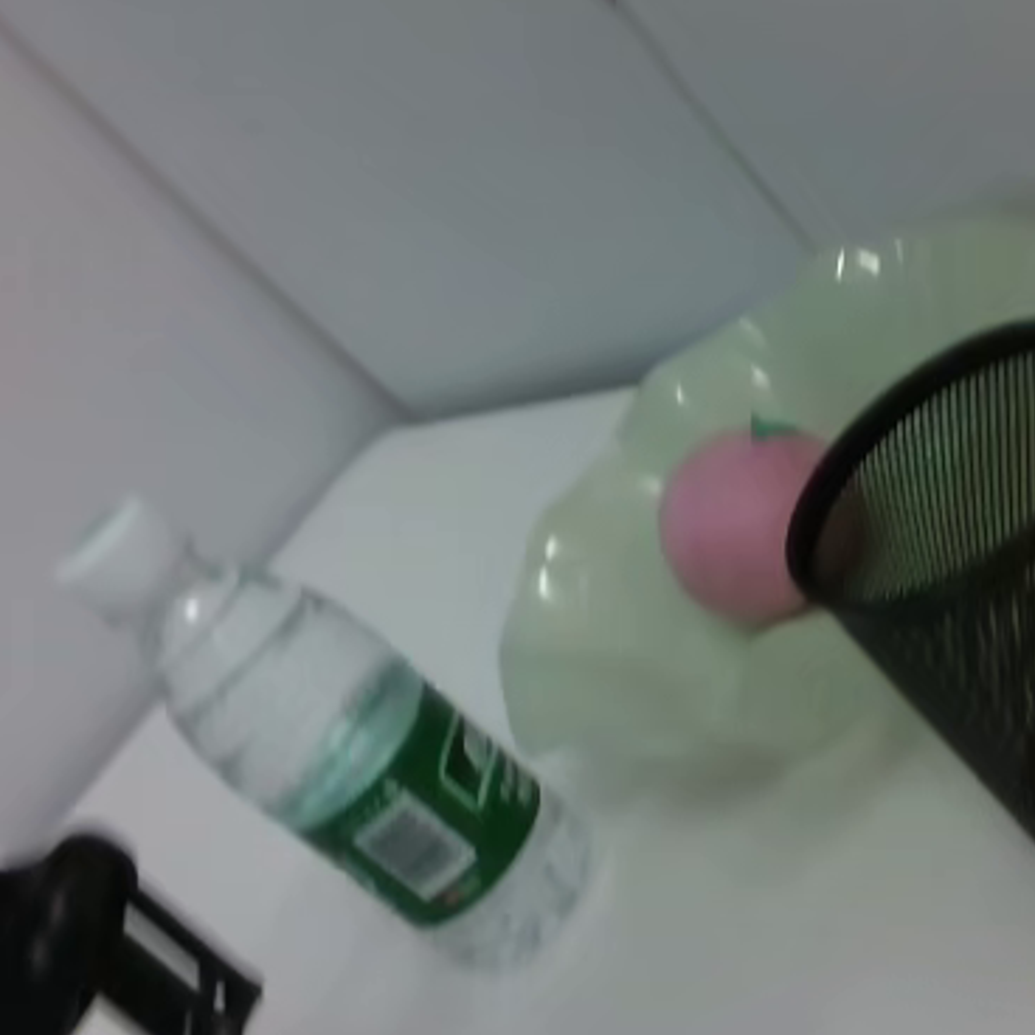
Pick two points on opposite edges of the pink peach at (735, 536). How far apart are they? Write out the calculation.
True span ~ 6.0 cm
Edge pixels: (726, 620), (747, 433)
Apparent span = sqrt((747 - 726)**2 + (620 - 433)**2) = 188 px
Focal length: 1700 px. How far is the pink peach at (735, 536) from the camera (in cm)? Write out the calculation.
Distance from the camera = focal length * true span / apparent span = 1700 * 6.0 / 188 = 54.3 cm
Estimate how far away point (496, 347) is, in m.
0.861
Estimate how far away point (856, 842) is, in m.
0.461
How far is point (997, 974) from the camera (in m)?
0.397
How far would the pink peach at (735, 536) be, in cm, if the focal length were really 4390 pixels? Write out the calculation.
Distance from the camera = focal length * true span / apparent span = 4390 * 6.0 / 188 = 140.1 cm
